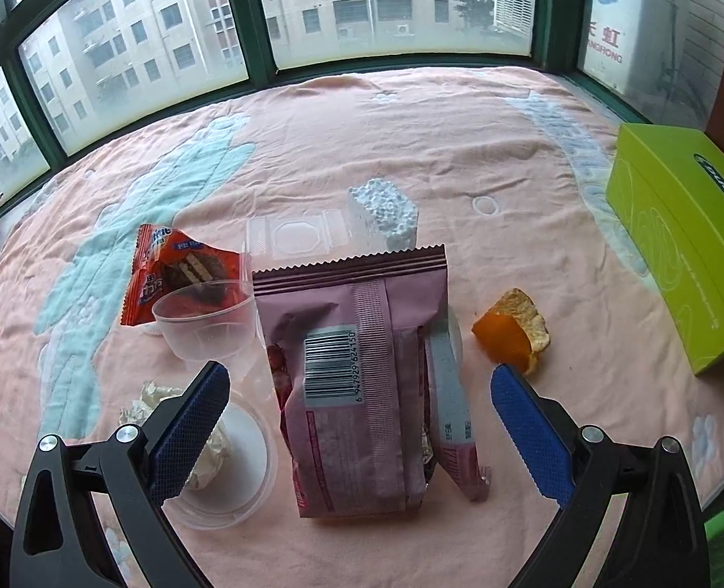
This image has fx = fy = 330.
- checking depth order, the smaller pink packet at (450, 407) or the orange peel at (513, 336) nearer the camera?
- the smaller pink packet
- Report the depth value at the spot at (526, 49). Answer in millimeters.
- 501 mm
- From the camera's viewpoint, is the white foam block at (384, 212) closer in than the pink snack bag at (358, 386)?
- no
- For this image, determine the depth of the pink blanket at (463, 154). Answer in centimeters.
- 30.4 cm
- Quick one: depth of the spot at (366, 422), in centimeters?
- 11.9 cm
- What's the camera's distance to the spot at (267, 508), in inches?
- 5.8 in
